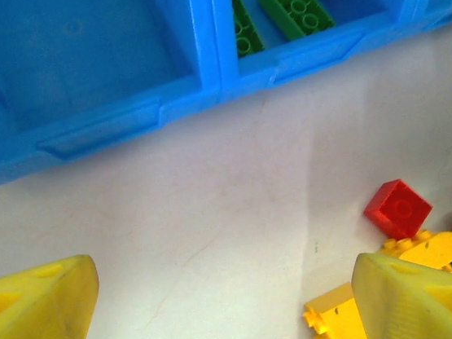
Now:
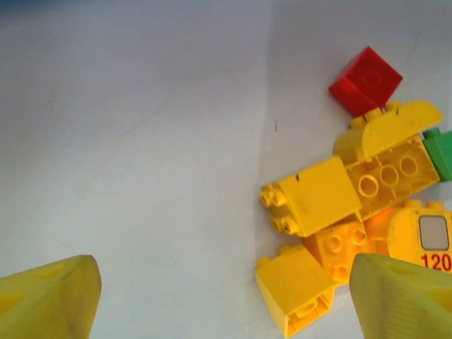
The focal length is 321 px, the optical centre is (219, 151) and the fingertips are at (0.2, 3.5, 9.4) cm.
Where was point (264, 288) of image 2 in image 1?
out of view
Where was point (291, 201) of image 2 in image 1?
[331, 334]
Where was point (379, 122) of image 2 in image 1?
[408, 254]
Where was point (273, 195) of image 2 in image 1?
[314, 322]
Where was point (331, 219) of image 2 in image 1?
out of view
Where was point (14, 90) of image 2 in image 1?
[103, 224]
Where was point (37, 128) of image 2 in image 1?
[120, 256]
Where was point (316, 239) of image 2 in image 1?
out of view
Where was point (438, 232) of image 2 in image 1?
out of view
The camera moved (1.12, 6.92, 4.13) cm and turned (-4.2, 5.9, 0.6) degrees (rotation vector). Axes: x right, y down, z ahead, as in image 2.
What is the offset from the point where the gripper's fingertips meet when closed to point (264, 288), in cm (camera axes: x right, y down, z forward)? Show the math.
In image 1: out of view, so can't triangulate
Depth ≈ 17.2 cm
Right of the camera = (x - centre x) × depth / focal length = (264 - 219) × 17.2 / 321 = 2.4 cm
Down from the camera = (y - centre y) × depth / focal length = (288 - 151) × 17.2 / 321 = 7.3 cm
Offset = (right, down, depth) - fingertips = (2.4, 7.3, 17.2) - (0.2, 3.5, 9.4) = (2.2, 3.8, 7.8) cm
Would closing now pinch that exact spot? no
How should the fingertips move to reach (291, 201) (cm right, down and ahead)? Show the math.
In image 1: (331, 334)
Lens distortion: small
Corrected for the turn = (331, 334) rotated by (4.2, -5.9, -0.6) degrees = (293, 298)
Parallax in y = 298 - 201 = 97 px
Pixels from centre = 298 - 151 = 147 px
Depth = (focal length × move down - pixels from centre × move ahead) / parallax = (321 × 6.92 - 147 × 4.13) / 97 = (2221.32 - 607.11) / 97 = 1614.21 / 97 = 16.6 cm
Right of the camera = (x - centre x) × depth / focal length = (291 - 219) × 16.6 / 321 = 3.7 cm
Down from the camera = (y - centre y) × depth / focal length = (201 - 151) × 16.6 / 321 = 2.6 cm
Offset = (right, down, depth) - fingertips = (3.7, 2.6, 16.6) - (0.2, 3.5, 9.4) = (3.5, -0.9, 7.2) cm
Would closing now pinch that exact spot? no
